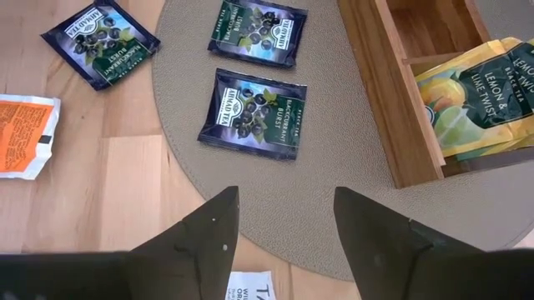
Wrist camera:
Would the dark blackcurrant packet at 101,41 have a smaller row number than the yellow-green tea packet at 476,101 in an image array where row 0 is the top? yes
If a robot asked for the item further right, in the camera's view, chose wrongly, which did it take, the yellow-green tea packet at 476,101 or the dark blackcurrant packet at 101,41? the dark blackcurrant packet
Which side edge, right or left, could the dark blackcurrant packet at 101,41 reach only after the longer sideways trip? right
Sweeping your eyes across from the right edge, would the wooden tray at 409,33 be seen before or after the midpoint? before
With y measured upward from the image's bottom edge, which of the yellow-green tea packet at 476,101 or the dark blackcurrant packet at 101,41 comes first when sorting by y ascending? the yellow-green tea packet
